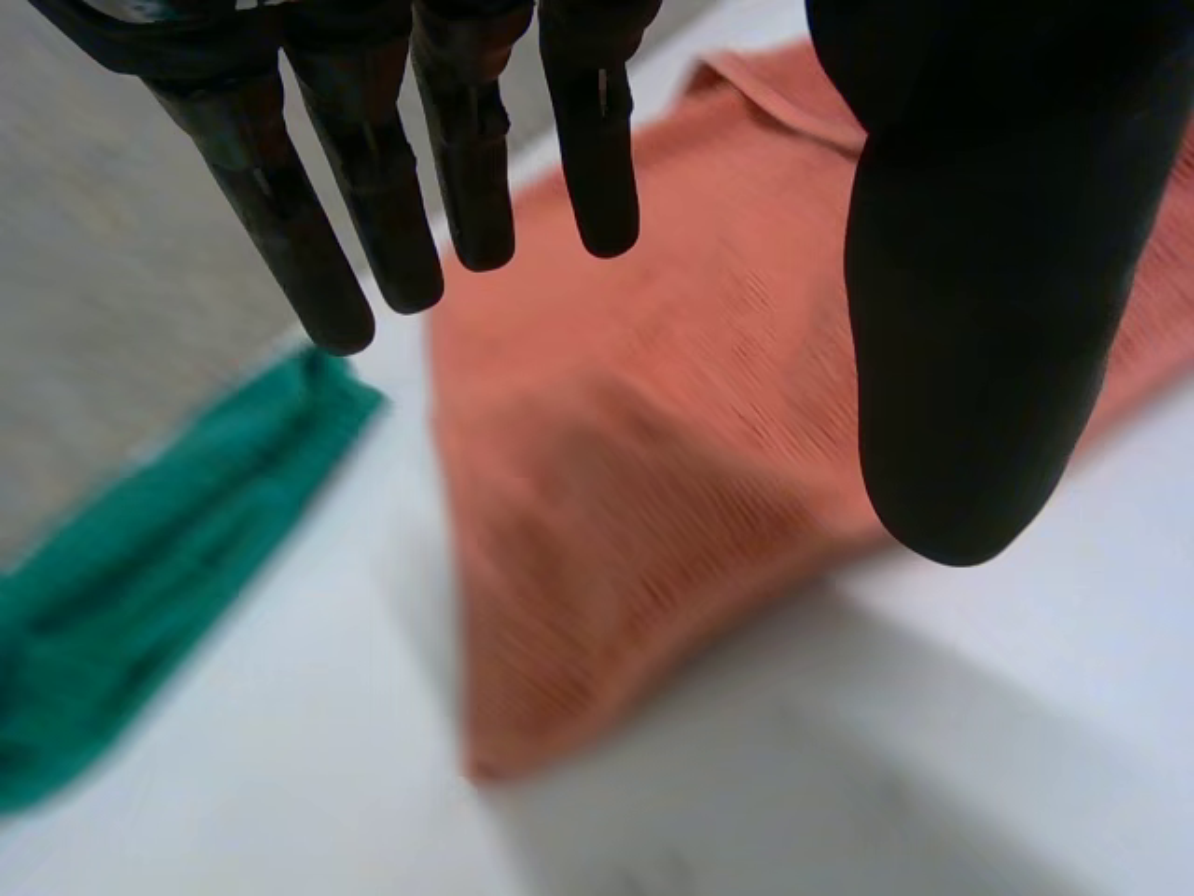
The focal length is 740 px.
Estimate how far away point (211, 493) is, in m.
0.285
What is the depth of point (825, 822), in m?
0.125
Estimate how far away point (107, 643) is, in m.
0.262
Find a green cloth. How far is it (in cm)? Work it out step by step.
Location: (131, 579)
Endpoints: (82, 511), (215, 623)
Apparent span = sqrt((215 - 82)**2 + (623 - 511)**2) = 174 px
Actual span ~ 6.4 cm
Distance from the camera = focal length * actual span / apparent span = 740 * 6.4 / 174 = 27.2 cm
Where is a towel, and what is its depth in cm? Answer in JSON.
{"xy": [635, 430], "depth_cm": 22.7}
